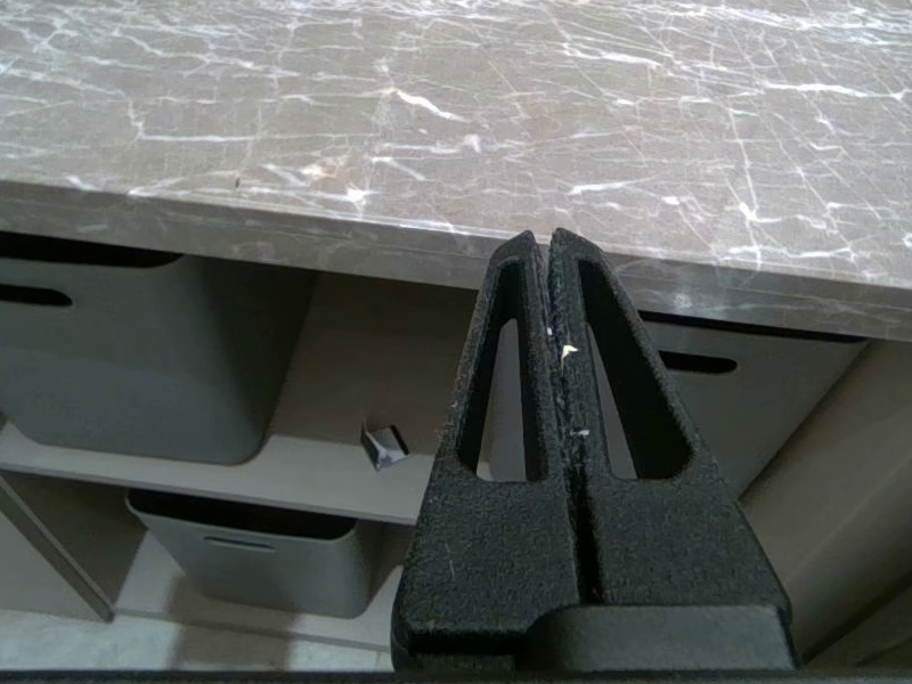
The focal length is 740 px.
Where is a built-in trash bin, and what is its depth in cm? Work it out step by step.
Location: (266, 558)
Edges: (160, 543), (374, 572)
Apparent size = sqrt((374 - 160)**2 + (572 - 543)**2) = 216 px
Physical size ~ 24.8 cm
Distance = focal length * physical size / apparent size = 740 * 24.8 / 216 = 85.0 cm
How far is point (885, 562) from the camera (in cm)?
51.8
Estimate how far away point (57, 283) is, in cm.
48.6
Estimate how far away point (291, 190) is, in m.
0.345
